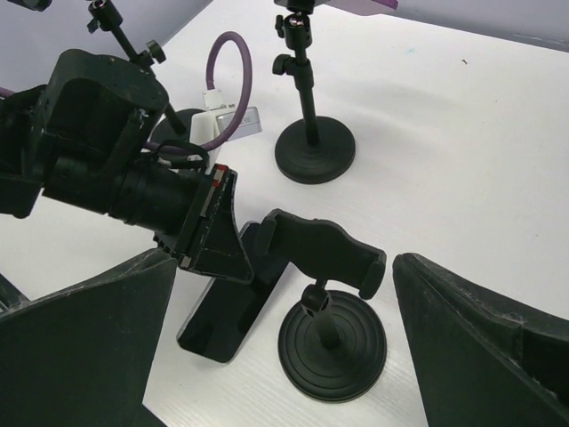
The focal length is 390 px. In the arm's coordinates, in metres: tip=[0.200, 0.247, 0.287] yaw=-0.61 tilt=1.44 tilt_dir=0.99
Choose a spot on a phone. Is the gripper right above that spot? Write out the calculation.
Phone: pixel (227, 309)
Spot straight below the gripper: (335, 377)
Offset right in the image ≈ -0.119 m
Offset up in the image ≈ 0.076 m
Image right, in the arm's axes = (cos(yaw), sin(yaw)) = (cos(-0.61), sin(-0.61)) = (0.820, -0.573)
Image up, in the arm's axes = (-sin(yaw), cos(yaw)) = (0.573, 0.820)
Move = offset right · image right + offset up · image up = -0.119 · (0.820, -0.573) + 0.076 · (0.573, 0.820) = (-0.054, 0.131) m
Target = tip + move = (0.200, 0.247) + (-0.054, 0.131) = (0.146, 0.378) m
Length of the move = √((-0.054)² + 0.131²) = 0.142 m
Lined up (within 0.02 m)? 0.142 ≥ 0.02, so no
